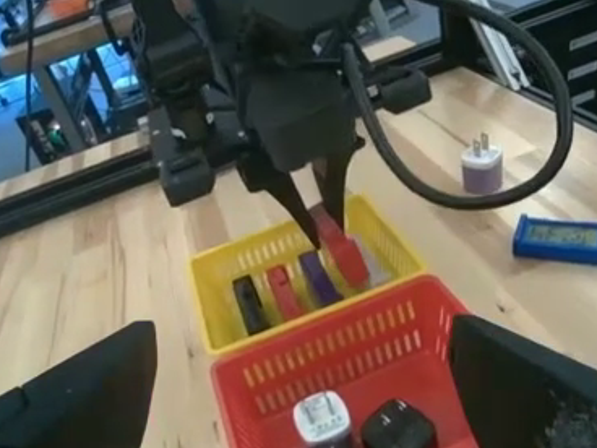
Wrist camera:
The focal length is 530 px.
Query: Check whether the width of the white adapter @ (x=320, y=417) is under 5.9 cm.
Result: yes
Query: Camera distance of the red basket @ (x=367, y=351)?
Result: 34.2 cm
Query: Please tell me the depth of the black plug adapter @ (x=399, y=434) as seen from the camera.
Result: 27.2 cm
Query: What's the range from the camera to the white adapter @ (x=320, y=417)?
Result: 29.6 cm
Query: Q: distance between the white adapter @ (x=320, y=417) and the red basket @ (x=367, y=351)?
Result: 6.5 cm
